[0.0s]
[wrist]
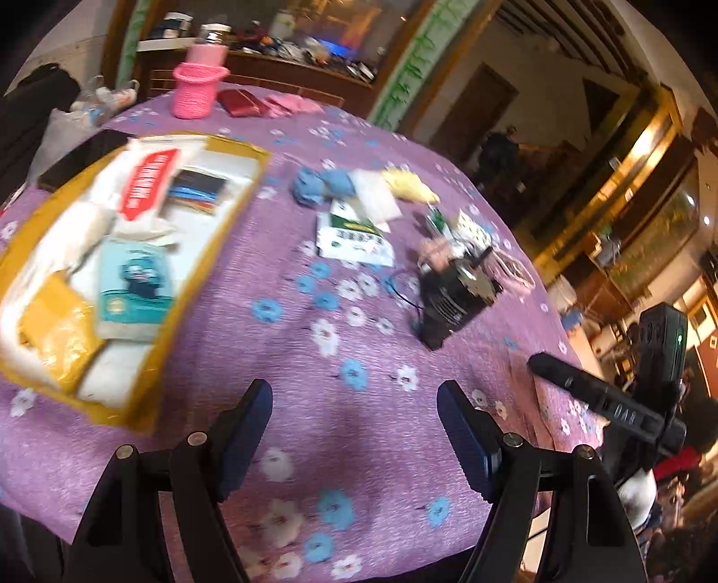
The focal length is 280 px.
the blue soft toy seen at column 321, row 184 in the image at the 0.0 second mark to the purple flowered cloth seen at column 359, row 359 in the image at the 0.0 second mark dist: 19.6 centimetres
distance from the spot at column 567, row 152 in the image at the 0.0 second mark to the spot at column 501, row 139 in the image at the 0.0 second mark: 107.1 centimetres
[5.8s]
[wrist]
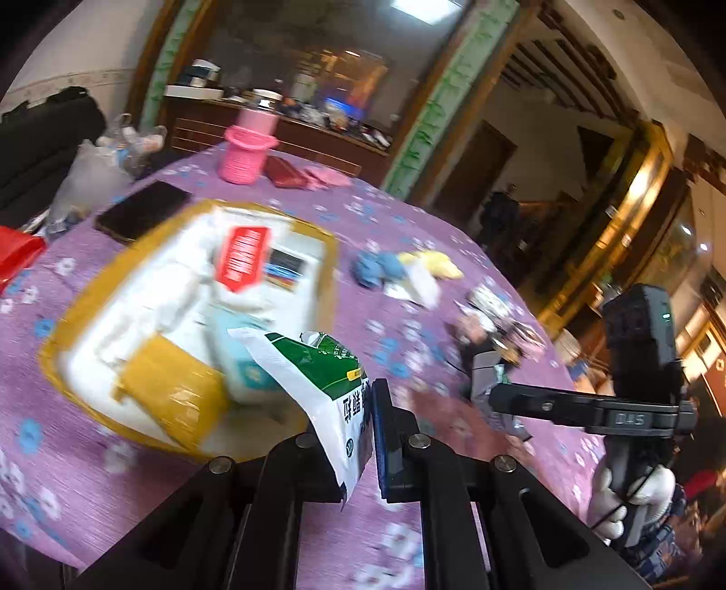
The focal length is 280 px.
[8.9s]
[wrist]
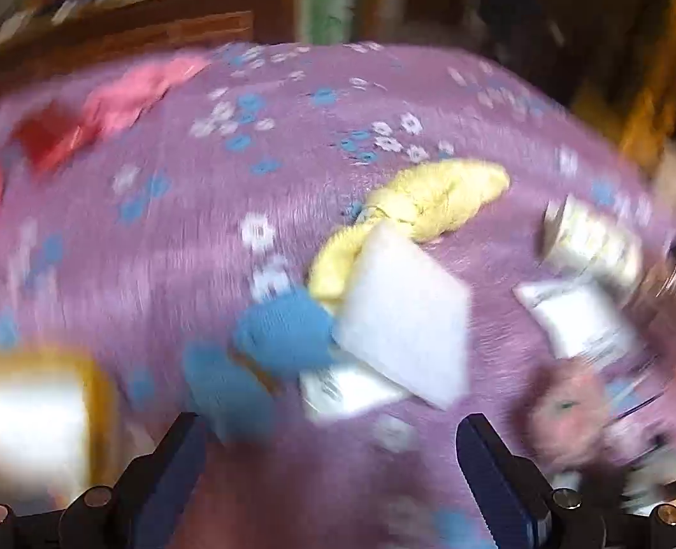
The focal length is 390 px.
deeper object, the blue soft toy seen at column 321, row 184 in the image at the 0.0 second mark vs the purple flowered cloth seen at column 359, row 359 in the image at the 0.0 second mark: the blue soft toy
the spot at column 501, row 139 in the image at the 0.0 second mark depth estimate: 237.9 centimetres
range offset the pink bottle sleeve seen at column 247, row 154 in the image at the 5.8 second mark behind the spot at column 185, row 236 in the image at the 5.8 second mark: 18.5 centimetres
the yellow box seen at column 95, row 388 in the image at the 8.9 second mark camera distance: 13.0 centimetres
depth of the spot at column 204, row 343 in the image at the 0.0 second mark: 15.3 centimetres
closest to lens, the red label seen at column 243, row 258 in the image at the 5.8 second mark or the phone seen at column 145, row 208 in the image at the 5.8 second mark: the red label
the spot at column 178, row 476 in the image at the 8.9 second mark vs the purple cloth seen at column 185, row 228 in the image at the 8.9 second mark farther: the purple cloth seen at column 185, row 228 in the image at the 8.9 second mark
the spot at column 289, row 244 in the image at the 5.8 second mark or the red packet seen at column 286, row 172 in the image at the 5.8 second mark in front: the spot at column 289, row 244 in the image at the 5.8 second mark
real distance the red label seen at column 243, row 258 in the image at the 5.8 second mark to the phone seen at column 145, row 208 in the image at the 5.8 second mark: 19.6 centimetres
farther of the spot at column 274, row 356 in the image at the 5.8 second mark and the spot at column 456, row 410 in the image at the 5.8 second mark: the spot at column 456, row 410 in the image at the 5.8 second mark
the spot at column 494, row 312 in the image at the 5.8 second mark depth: 45.3 centimetres
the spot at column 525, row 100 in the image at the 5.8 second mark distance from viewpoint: 296.1 centimetres
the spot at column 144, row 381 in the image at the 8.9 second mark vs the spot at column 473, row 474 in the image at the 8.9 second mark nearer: the spot at column 473, row 474 in the image at the 8.9 second mark
